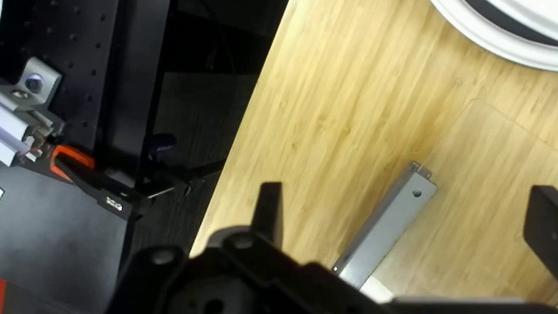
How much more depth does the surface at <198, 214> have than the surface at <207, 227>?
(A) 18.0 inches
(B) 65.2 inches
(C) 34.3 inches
C
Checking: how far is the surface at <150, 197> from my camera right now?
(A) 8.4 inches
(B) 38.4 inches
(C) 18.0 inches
C
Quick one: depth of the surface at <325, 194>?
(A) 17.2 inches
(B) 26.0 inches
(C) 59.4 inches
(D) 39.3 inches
A
